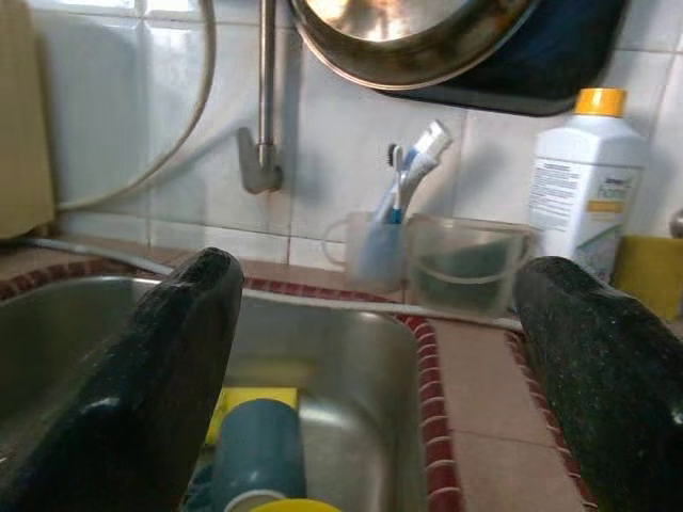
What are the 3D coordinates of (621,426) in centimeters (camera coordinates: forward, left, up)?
(6.6, -4.4, -2.7)

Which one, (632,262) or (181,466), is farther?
(632,262)

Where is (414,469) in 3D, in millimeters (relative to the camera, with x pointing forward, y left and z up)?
(267, -47, -138)

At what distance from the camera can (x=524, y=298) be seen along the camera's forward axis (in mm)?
101

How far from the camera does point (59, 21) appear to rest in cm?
50.7

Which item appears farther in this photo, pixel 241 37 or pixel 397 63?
pixel 241 37

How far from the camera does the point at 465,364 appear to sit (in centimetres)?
34.1

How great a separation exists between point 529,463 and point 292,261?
1.176 feet

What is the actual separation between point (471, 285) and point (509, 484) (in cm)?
19.6

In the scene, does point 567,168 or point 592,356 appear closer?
point 592,356

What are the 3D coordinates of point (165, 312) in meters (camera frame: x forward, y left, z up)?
(0.070, 0.028, -0.010)

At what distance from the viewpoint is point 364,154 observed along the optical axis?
1.621ft

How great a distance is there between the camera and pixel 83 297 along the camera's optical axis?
1.523 feet

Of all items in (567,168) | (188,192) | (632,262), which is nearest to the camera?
(567,168)

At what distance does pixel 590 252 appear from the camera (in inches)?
15.56

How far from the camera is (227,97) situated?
19.67 inches

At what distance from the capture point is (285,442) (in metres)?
0.371

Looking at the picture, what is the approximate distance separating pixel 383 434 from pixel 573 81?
1.272 feet

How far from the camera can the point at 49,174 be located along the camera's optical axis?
0.531 m

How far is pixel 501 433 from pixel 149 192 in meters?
0.479

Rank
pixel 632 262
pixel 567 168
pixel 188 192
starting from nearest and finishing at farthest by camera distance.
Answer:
1. pixel 567 168
2. pixel 632 262
3. pixel 188 192

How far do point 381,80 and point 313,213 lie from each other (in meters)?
0.172

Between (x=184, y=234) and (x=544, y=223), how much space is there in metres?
0.422
